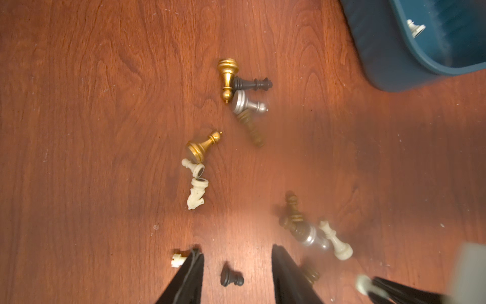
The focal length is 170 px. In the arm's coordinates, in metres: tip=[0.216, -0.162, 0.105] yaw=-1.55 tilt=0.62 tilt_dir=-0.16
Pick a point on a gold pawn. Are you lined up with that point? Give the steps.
Gold pawn: pixel (228, 69)
Where the gripper would land if lowered straight down: (229, 213)
Gap right in the picture ≈ -0.004 m
Gap up in the picture ≈ 0.152 m
Picture right, in the arm's axes = (cos(yaw), sin(yaw)) = (cos(-1.55), sin(-1.55)) = (0.021, -1.000)
Picture up, in the arm's axes = (-sin(yaw), cos(yaw)) = (1.000, 0.021)
Move = gap right · picture right + gap up · picture up = -0.004 · (0.021, -1.000) + 0.152 · (1.000, 0.021) = (0.152, 0.007) m
Target = tip + move = (0.216, -0.162) + (0.152, 0.007) = (0.368, -0.155) m
Distance to move = √(0.152² + 0.007²) = 0.152 m
Lined up (within 0.02 m)? 0.152 ≥ 0.02, so no
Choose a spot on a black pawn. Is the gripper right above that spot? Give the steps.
Black pawn: pixel (230, 277)
Where the gripper would land if lowered straight down: (229, 213)
Gap right in the picture ≈ 0.001 m
Gap up in the picture ≈ -0.057 m
Picture right, in the arm's axes = (cos(yaw), sin(yaw)) = (cos(-1.55), sin(-1.55)) = (0.021, -1.000)
Picture up, in the arm's axes = (-sin(yaw), cos(yaw)) = (1.000, 0.021)
Move = gap right · picture right + gap up · picture up = 0.001 · (0.021, -1.000) + (-0.057) · (1.000, 0.021) = (-0.057, -0.002) m
Target = tip + move = (0.216, -0.162) + (-0.057, -0.002) = (0.159, -0.164) m
Distance to move = √((-0.057)² + (-0.002)²) = 0.057 m
Lined up (within 0.02 m)? 0.057 ≥ 0.02, so no
